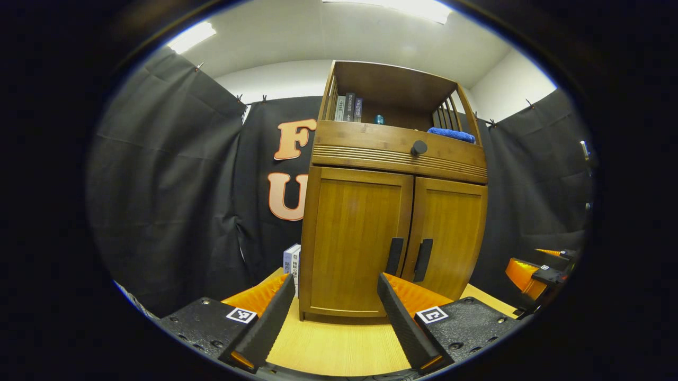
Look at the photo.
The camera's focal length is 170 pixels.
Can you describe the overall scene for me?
A brown wooden cabinet with an open top shelf stands on a light wooden surface, with dark curtains hung around it. Large orange letters hang on the dark backdrop to the left, and gripper fingers with black and orange parts reach in from the bottom. Bright ceiling lights are visible above.
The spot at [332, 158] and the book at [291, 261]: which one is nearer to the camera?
spot at [332, 158]
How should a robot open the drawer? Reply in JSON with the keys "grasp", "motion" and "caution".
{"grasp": "close the fingers around the knob on the drawer front", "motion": "pull slowly straight out from the cabinet", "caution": "stop if the drawer sticks or the cabinet starts to move"}
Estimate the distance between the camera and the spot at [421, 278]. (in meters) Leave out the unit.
0.203
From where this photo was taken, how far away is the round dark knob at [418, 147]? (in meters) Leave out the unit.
0.211
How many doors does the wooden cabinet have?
The wooden cabinet has two doors.
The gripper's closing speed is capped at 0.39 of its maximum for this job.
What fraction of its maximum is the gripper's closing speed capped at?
0.39 of its maximum
